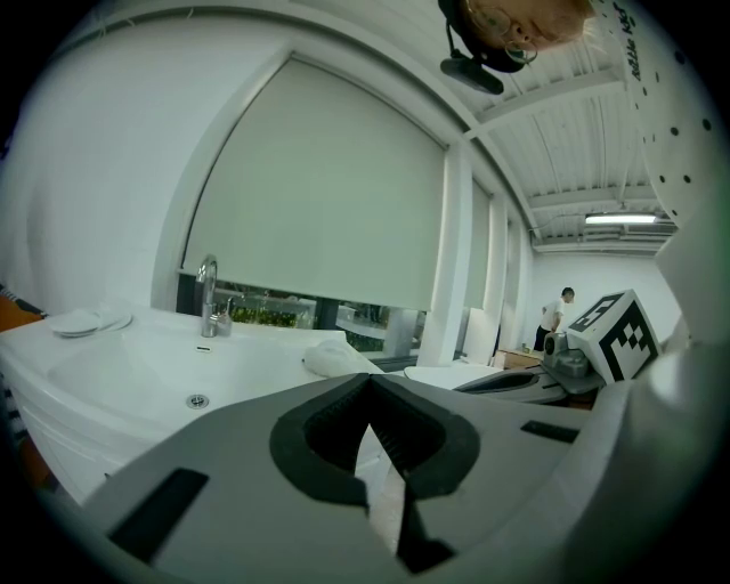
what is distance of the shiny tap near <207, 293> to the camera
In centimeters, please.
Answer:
Relative to the camera, the shiny tap near <207, 293> sits at a depth of 42 centimeters.
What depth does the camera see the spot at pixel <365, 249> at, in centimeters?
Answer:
The distance between the lens and the spot at pixel <365, 249> is 97 centimeters.
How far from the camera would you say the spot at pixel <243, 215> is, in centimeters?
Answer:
The spot at pixel <243, 215> lies at roughly 64 centimeters from the camera.
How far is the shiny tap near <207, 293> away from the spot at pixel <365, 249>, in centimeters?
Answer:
The Euclidean distance from the shiny tap near <207, 293> to the spot at pixel <365, 249> measures 78 centimeters.
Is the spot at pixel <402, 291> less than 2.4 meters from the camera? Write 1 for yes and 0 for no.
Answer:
1
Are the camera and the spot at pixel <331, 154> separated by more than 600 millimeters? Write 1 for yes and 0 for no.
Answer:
1
